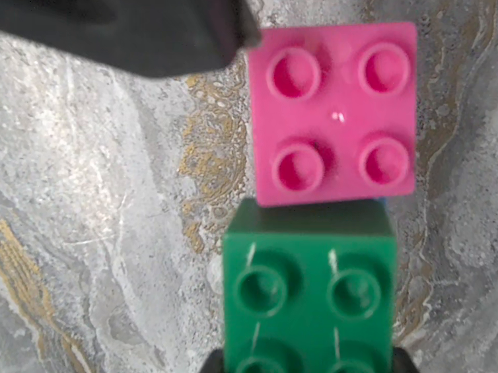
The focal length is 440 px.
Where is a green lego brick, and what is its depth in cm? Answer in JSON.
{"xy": [311, 259], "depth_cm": 7.9}
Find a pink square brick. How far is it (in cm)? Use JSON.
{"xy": [328, 77], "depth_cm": 7.9}
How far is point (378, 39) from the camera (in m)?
0.078
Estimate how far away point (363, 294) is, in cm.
8.0
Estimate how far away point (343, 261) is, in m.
0.078
